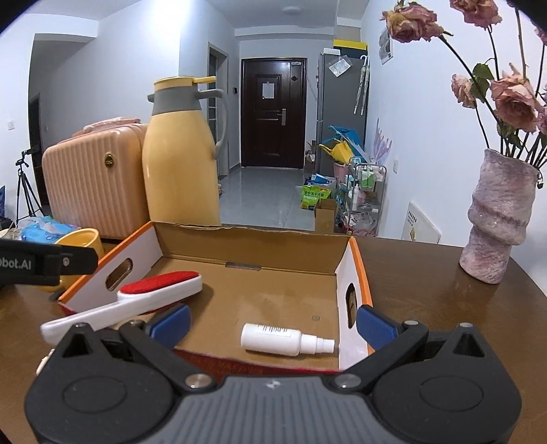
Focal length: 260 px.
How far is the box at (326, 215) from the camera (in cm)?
213.0
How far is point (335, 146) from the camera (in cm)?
243.7
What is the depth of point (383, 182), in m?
1.781
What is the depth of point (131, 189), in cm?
41.1
